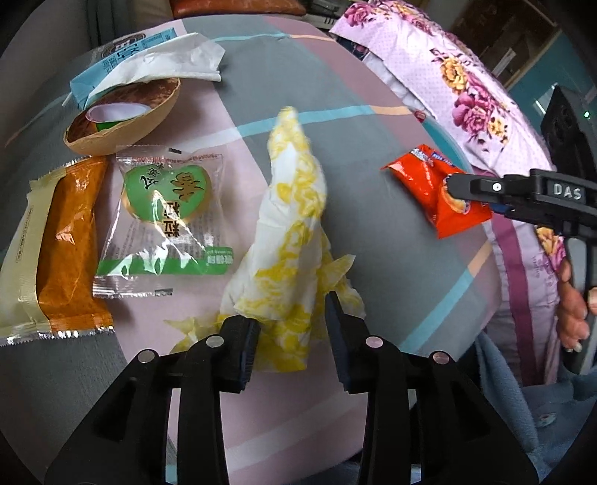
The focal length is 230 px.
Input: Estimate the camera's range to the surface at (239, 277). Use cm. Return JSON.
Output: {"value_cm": 11.6}
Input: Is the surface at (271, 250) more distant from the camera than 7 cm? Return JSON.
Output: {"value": true}
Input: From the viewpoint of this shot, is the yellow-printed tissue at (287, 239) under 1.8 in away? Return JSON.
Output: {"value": false}
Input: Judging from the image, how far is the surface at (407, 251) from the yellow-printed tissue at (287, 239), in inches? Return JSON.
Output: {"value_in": 4.7}
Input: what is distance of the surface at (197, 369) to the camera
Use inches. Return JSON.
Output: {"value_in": 2.4}
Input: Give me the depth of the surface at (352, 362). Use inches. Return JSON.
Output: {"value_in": 2.8}
